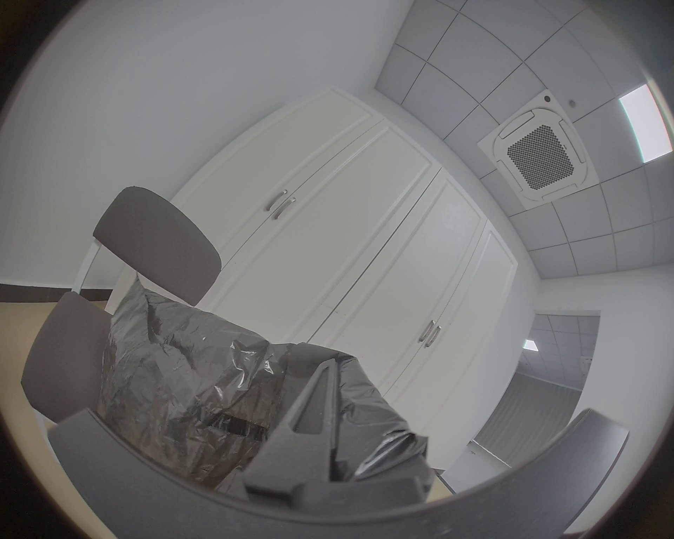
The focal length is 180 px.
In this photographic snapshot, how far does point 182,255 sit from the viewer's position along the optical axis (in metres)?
0.422

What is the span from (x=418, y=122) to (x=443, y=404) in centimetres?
246.9

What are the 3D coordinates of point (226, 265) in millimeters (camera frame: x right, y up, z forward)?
(-391, 18, 587)

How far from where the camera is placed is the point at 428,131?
1551mm

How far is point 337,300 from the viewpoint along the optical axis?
0.645 metres

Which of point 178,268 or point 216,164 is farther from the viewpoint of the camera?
point 216,164

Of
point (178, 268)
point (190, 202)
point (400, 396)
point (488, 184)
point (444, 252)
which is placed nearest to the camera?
point (178, 268)

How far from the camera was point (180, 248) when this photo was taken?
0.415 meters

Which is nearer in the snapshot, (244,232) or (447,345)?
(244,232)

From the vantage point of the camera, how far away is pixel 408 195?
73.9 centimetres

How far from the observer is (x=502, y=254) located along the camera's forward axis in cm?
83.0

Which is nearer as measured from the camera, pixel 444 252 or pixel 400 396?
pixel 400 396

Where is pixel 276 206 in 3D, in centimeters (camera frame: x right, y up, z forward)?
(-22.3, 23.5, 63.3)

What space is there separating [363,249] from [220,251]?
52.5 cm

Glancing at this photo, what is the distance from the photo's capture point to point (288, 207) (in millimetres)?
642

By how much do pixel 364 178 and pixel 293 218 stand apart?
0.345m

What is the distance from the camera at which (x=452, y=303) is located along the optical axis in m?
0.735

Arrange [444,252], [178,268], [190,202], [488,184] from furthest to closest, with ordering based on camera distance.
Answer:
[488,184] > [444,252] > [190,202] > [178,268]

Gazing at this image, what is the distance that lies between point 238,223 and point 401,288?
0.666m

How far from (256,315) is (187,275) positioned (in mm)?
260

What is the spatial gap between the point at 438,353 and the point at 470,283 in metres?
0.369

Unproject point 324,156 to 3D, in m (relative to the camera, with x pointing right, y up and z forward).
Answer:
(-0.052, 0.479, 0.687)

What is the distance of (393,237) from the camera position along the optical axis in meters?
0.705
